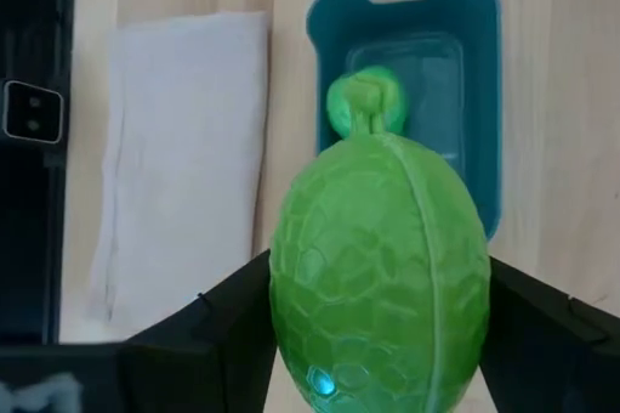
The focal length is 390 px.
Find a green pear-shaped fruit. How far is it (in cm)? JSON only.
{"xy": [380, 259], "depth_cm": 6.9}
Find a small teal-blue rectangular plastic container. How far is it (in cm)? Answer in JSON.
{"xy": [428, 37], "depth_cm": 25.0}
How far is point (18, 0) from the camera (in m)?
0.34
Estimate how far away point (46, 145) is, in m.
0.31
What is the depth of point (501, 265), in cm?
9.0
